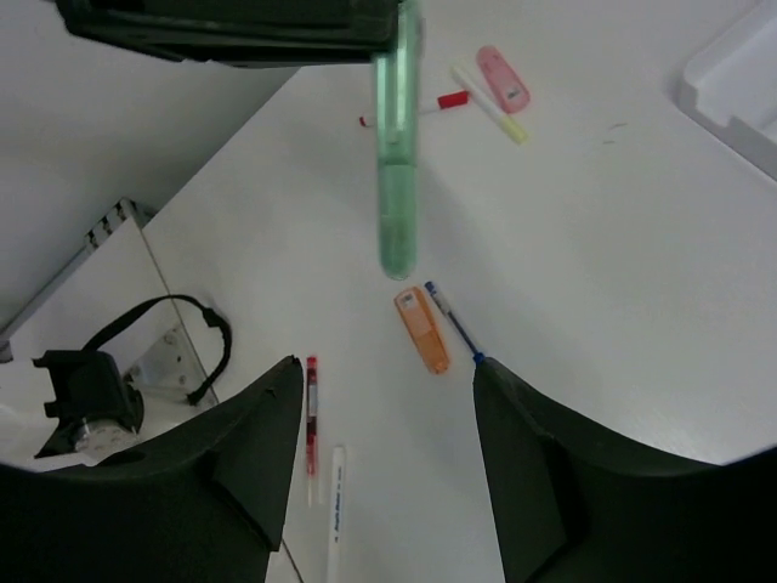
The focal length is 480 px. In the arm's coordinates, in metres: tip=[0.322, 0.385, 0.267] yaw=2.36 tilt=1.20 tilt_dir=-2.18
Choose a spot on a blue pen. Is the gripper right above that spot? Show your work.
Blue pen: at (455, 323)
Where the gripper would land: (527, 417)
Error right in the image ≈ -0.056 m
Error up in the image ≈ 0.084 m
Image right, in the arm's axes = (cos(yaw), sin(yaw)) = (cos(2.36), sin(2.36)) = (-0.710, 0.704)
Image up, in the arm's axes = (-sin(yaw), cos(yaw)) = (-0.704, -0.710)
Move = error right · image right + error up · image up = -0.056 · (-0.710, 0.704) + 0.084 · (-0.704, -0.710) = (-0.019, -0.099) m
New position = tip + move = (0.322, 0.385) + (-0.019, -0.099) = (0.303, 0.286) m
Distance to move = √((-0.019)² + (-0.099)²) = 0.101 m
Lined up (within 0.02 m)? 0.101 ≥ 0.02, so no
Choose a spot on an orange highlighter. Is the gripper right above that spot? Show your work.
Orange highlighter: at (421, 329)
Where the gripper would land: (527, 417)
Error right in the image ≈ -0.085 m
Error up in the image ≈ 0.080 m
Image right, in the arm's axes = (cos(yaw), sin(yaw)) = (cos(2.36), sin(2.36)) = (-0.710, 0.704)
Image up, in the arm's axes = (-sin(yaw), cos(yaw)) = (-0.704, -0.710)
Move = error right · image right + error up · image up = -0.085 · (-0.710, 0.704) + 0.080 · (-0.704, -0.710) = (0.004, -0.117) m
New position = tip + move = (0.322, 0.385) + (0.004, -0.117) = (0.326, 0.268) m
Distance to move = √(0.004² + (-0.117)²) = 0.117 m
Lined up (within 0.02 m)? 0.117 ≥ 0.02, so no
